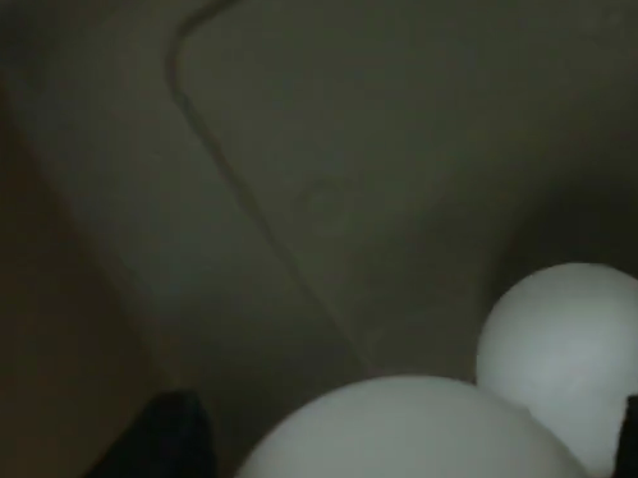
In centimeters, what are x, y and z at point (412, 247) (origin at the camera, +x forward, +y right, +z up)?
(25.4, 2.1, -0.2)

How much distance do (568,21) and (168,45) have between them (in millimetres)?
91

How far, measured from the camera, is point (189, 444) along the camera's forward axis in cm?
10.5

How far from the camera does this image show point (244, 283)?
0.256m

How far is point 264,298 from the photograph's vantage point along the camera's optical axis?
0.255 m

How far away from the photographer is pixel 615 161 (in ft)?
0.827

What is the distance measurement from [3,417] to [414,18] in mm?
125

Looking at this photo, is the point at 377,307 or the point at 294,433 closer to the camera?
the point at 294,433

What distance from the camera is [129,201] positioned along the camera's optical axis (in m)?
0.260

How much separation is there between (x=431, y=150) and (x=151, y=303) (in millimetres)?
71

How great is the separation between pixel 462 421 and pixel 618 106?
0.166 meters

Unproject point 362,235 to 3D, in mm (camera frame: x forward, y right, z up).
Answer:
(255, 10, 1)

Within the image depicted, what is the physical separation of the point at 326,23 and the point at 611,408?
10.9 centimetres

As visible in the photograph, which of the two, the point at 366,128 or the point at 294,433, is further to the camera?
the point at 366,128

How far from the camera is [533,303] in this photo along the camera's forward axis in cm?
22.4

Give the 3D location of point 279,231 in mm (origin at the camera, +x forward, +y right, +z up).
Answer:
(257, -9, 2)

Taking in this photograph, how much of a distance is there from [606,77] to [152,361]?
119mm

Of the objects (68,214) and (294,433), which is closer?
(294,433)

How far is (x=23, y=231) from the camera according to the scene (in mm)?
246

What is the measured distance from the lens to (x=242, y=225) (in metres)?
0.258

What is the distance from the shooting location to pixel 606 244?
0.250 metres
